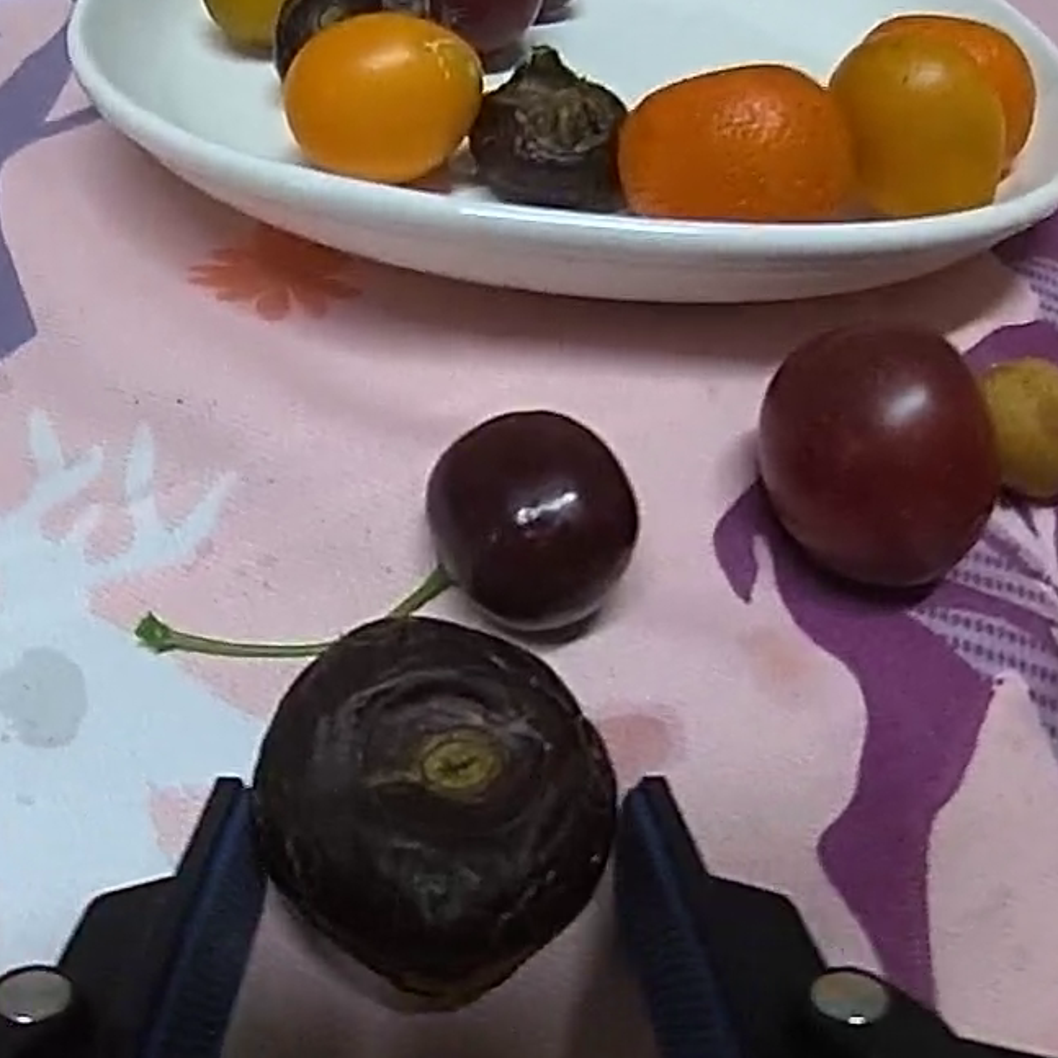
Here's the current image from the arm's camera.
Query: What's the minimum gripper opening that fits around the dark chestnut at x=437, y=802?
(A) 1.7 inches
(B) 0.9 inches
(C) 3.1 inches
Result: (A) 1.7 inches
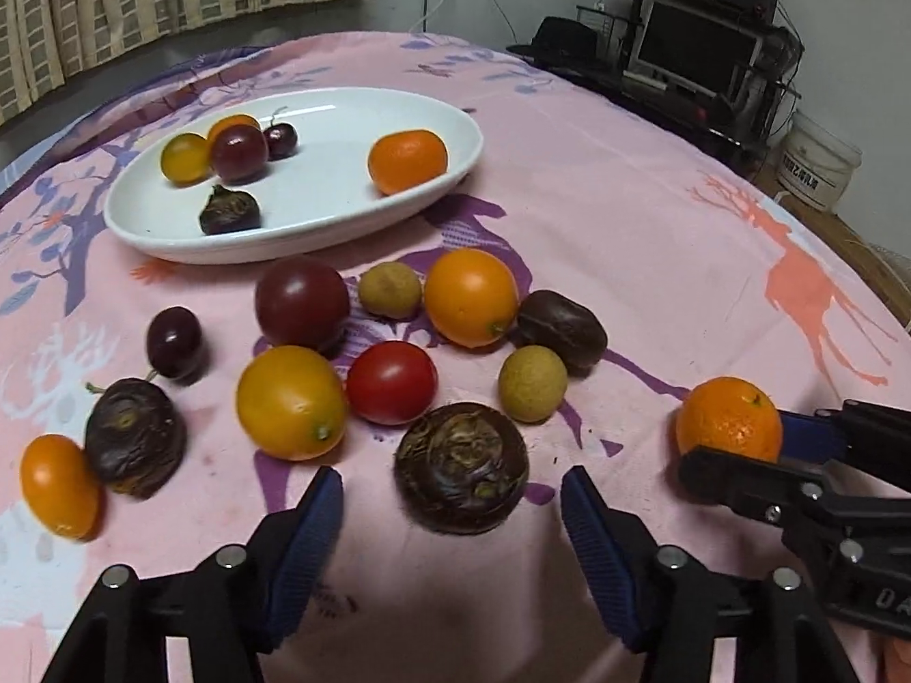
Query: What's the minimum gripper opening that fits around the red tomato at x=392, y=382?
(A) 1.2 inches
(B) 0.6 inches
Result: (A) 1.2 inches
